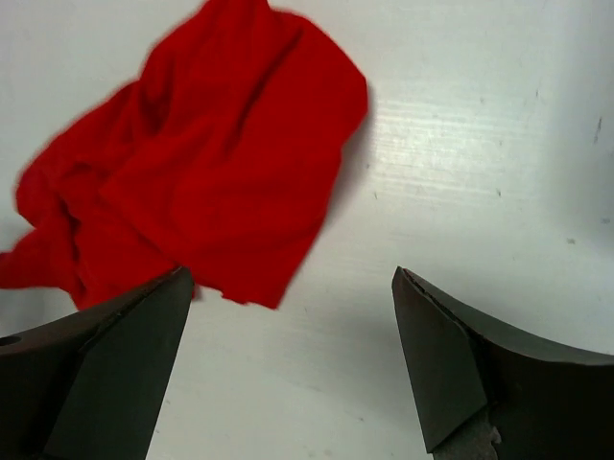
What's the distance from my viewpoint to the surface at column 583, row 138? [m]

0.228

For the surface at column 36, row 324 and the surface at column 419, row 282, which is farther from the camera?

surface at column 36, row 324

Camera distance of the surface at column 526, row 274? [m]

0.243

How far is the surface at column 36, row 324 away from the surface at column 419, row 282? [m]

0.439

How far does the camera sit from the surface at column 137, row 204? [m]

0.276

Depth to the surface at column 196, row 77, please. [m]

0.266

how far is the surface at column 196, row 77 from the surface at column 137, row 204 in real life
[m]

0.102

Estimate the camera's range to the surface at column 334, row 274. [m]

0.287

